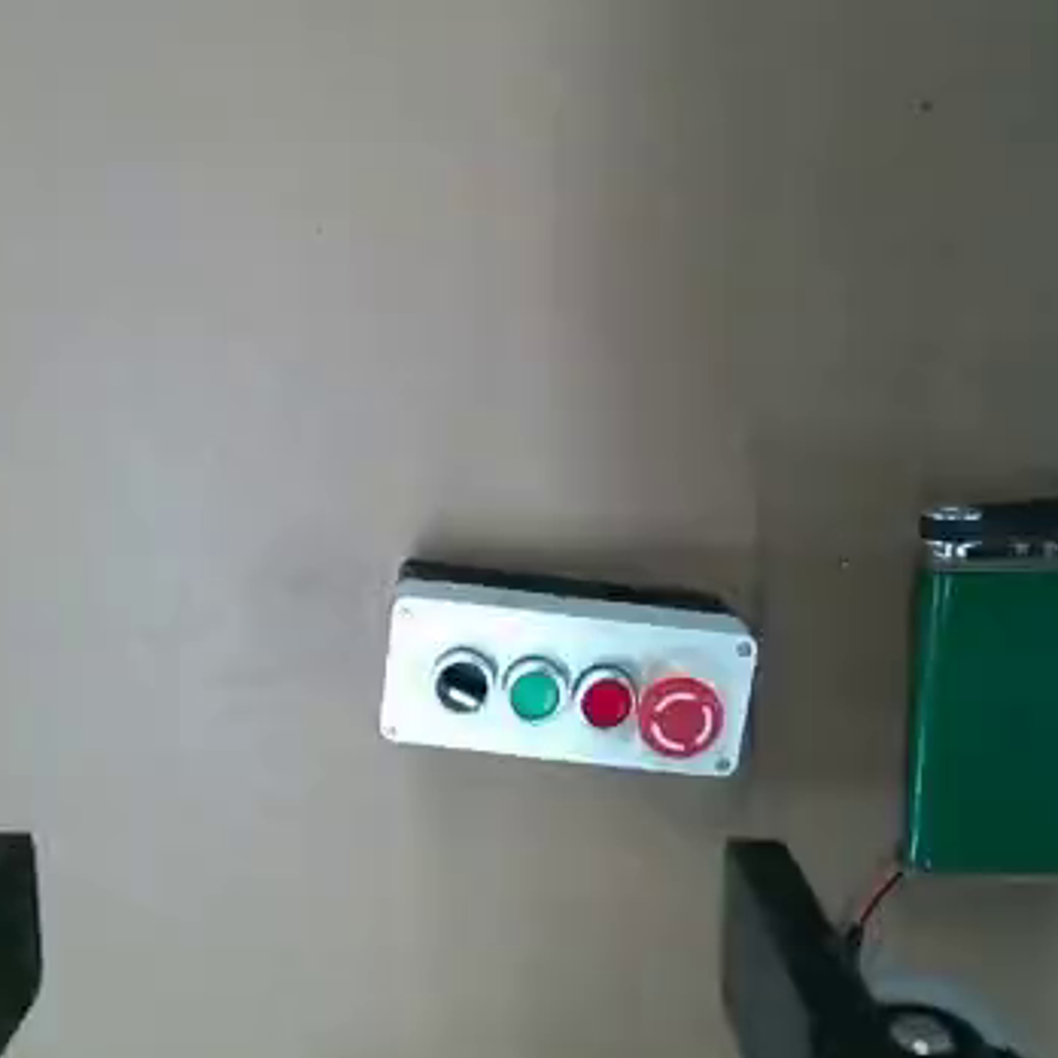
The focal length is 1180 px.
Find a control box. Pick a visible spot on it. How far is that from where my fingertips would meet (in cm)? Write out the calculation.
Where the fingertips would meet: pixel (389, 858), depth ≈ 15.6 cm
Control box: pixel (570, 670), depth ≈ 54.5 cm
Forward = object depth - fingertip depth = 54.5 - 15.6 = 38.9 cm
Right of the fingertips ≈ 6.3 cm
Down from the fingertips ≈ 3.9 cm
Distance = √(forward² + right² + down²) = √(38.9² + 6.3² + 3.9²) = 39.6 cm
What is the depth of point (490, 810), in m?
0.632
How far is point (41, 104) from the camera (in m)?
0.563
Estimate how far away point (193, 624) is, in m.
0.612
